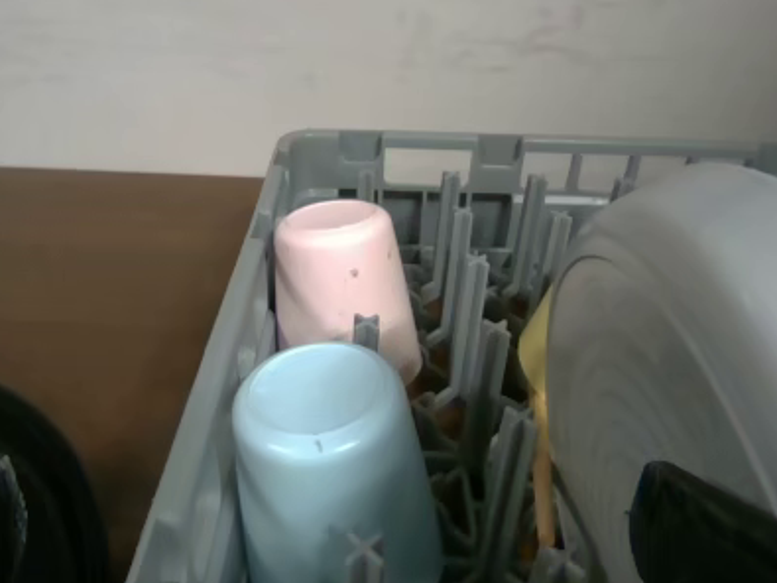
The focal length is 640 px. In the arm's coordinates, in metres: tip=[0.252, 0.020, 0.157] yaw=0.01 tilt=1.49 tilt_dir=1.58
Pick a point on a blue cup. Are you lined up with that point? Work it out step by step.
Blue cup: pixel (329, 477)
Where the gripper would land if lowered straight down: below the picture
Gap right in the picture ≈ 0.002 m
Gap up in the picture ≈ 0.066 m
Picture right, in the arm's axes = (cos(yaw), sin(yaw)) = (cos(0.01), sin(0.01)) = (1.000, 0.010)
Picture up, in the arm's axes = (-sin(yaw), cos(yaw)) = (-0.010, 1.000)
Move = gap right · picture right + gap up · picture up = 0.002 · (1.000, 0.010) + 0.066 · (-0.010, 1.000) = (0.001, 0.066) m
New position = tip + move = (0.252, 0.020) + (0.001, 0.066) = (0.253, 0.086) m
Distance to move = √(0.001² + 0.066²) = 0.066 m
Lined up (within 0.02 m)? 0.066 ≥ 0.02, so no
